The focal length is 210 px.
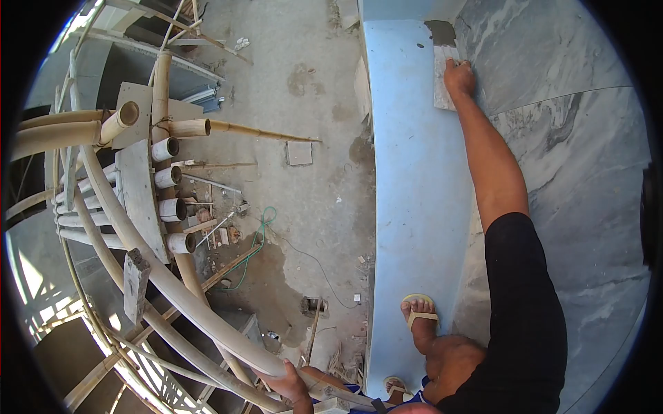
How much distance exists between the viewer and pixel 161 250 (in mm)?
507

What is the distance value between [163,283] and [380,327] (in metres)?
0.666

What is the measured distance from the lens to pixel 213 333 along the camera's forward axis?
38.2cm

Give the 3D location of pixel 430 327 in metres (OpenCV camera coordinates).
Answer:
(0.314, 0.354, 0.558)

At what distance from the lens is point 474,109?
29.0cm

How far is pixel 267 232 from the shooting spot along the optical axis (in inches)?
167.32

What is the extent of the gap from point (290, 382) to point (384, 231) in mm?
468

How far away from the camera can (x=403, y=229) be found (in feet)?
1.812

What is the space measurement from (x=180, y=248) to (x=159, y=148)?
1.039 ft

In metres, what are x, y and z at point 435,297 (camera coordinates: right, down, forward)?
(0.329, 0.260, 0.588)

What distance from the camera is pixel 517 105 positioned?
0.237 meters

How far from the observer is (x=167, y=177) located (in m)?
0.485

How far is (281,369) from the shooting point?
42.3 centimetres

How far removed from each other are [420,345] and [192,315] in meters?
0.633

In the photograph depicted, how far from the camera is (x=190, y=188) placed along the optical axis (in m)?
3.874

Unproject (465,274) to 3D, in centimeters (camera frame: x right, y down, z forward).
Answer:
(39.0, 17.3, 51.8)

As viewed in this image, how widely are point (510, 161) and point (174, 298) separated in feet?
2.289

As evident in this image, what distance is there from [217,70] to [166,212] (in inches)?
177.83
